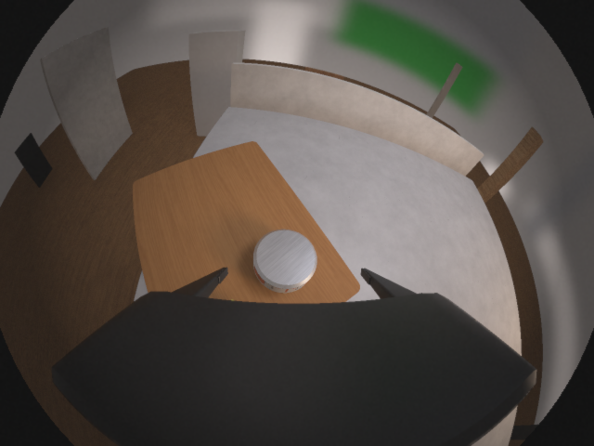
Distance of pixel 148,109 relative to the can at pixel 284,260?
261.0 centimeters
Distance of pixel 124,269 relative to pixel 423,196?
136.7 centimeters
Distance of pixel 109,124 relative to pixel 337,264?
200.8 centimeters
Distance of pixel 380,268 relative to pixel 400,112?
53.2 centimeters
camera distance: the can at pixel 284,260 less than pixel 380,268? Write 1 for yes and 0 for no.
1
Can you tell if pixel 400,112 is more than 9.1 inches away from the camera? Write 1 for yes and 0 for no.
1
